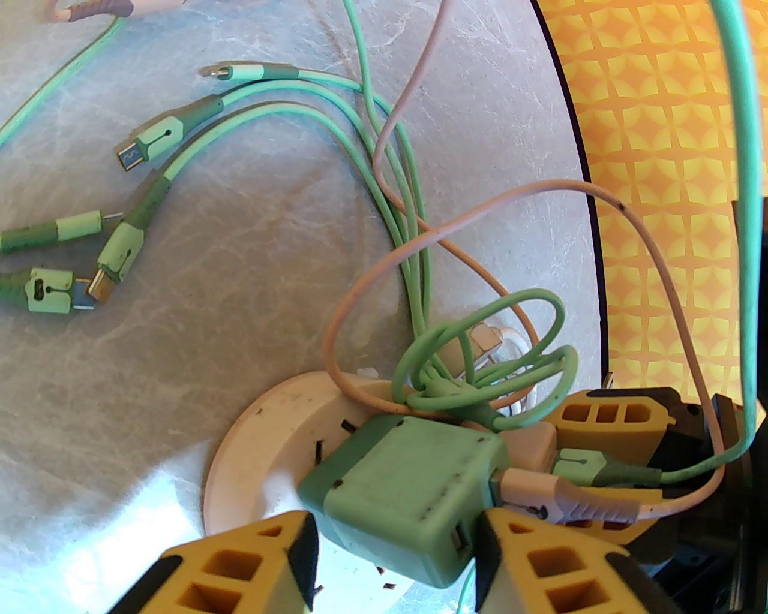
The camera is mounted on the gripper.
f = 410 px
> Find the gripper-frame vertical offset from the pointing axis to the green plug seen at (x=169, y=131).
0.09 m up
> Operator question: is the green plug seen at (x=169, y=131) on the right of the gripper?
no
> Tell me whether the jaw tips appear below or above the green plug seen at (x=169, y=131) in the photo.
below
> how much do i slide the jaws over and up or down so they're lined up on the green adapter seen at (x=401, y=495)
0.01 m to the right and 0.01 m up
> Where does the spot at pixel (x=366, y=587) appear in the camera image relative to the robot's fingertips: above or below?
below
